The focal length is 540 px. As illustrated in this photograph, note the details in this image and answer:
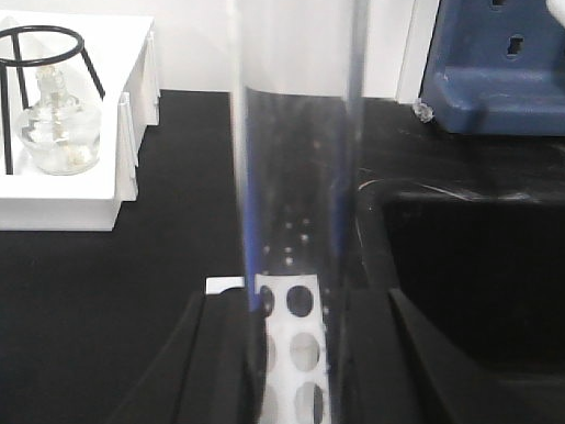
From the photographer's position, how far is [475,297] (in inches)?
23.94

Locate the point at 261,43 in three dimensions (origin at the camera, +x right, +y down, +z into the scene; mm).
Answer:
(-3, -27, 85)

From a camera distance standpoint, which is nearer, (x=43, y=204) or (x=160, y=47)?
(x=43, y=204)

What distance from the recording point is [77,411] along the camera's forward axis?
0.347 m

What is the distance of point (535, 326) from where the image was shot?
638 millimetres

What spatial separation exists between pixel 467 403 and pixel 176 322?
1.144ft

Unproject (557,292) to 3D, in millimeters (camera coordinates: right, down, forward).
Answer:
(307, 90, 605)

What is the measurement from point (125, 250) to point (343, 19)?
0.403 meters

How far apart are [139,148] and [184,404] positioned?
52.2cm

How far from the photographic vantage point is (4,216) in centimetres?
45.6

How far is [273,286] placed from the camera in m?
0.101

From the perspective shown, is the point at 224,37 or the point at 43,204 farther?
the point at 224,37

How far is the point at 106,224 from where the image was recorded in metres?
0.469

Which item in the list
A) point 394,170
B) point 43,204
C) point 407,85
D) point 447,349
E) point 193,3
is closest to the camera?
point 447,349

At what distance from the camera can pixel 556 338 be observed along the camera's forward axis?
649 mm

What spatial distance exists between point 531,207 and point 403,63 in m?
0.241

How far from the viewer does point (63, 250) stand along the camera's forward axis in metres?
0.454

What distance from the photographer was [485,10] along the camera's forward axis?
0.596 meters

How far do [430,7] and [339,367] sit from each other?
60.0 cm

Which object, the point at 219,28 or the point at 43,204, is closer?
the point at 43,204

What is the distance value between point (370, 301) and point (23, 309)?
1.213ft

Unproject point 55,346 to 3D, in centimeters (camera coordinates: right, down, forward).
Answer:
(-15.5, 9.2, 38.3)

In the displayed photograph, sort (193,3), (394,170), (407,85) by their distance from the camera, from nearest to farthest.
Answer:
(394,170), (193,3), (407,85)
